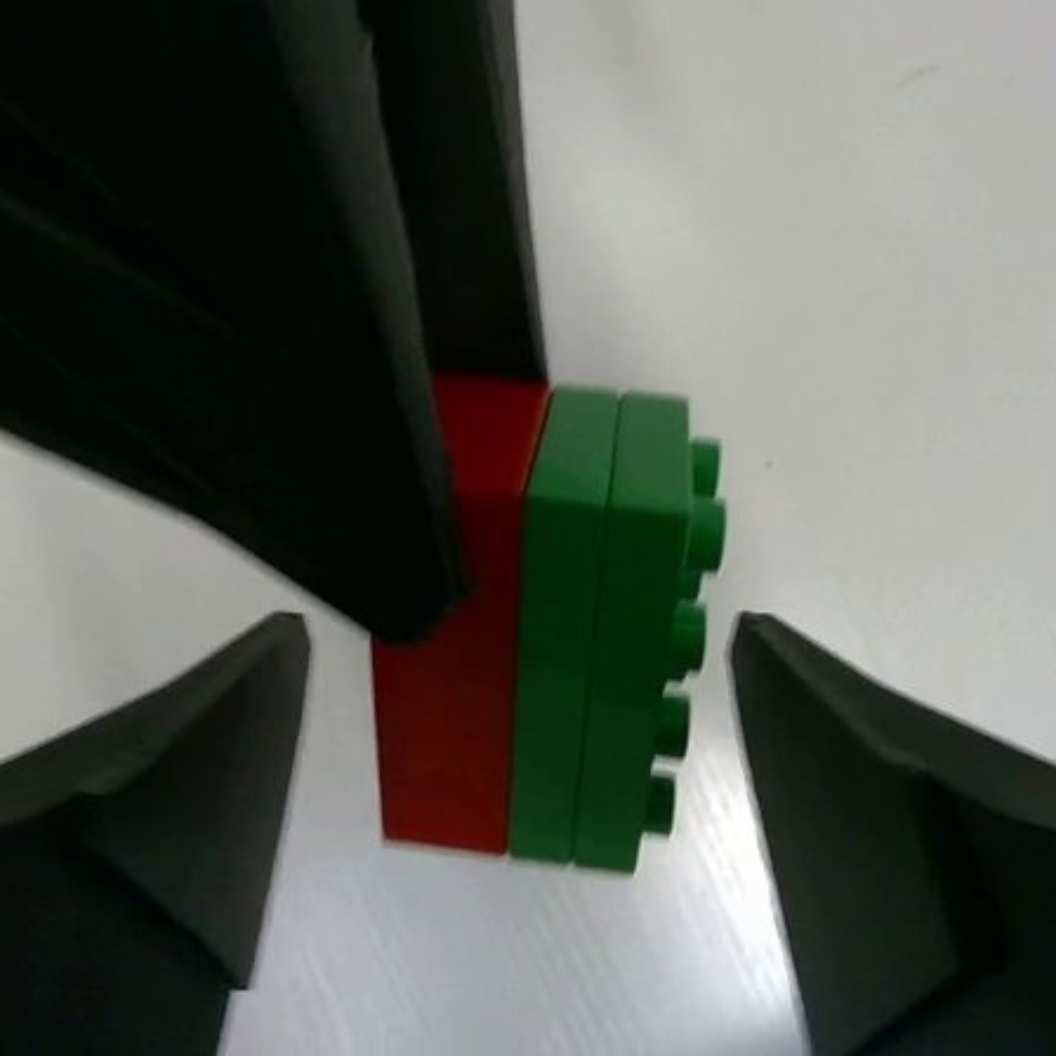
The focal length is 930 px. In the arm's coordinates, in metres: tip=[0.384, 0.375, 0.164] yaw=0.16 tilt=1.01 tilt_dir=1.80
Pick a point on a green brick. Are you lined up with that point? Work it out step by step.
Green brick: at (569, 477)
Where the gripper would land, going straight down: (518, 636)
Error right in the picture ~ 0.011 m
Error up in the picture ~ 0.018 m
Picture right, in the arm's axes = (cos(yaw), sin(yaw)) = (cos(0.16), sin(0.16)) = (0.987, 0.159)
Picture up, in the arm's axes = (-sin(yaw), cos(yaw)) = (-0.159, 0.987)
Move = error right * picture right + error up * picture up = 0.011 * (0.987, 0.159) + 0.018 * (-0.159, 0.987) = (0.008, 0.020) m
New position = tip + move = (0.384, 0.375) + (0.008, 0.020) = (0.392, 0.395) m
Length of the move = sqrt(0.008**2 + 0.020**2) = 0.022 m
Lined up (within 0.02 m)? 0.022 >= 0.02, so no
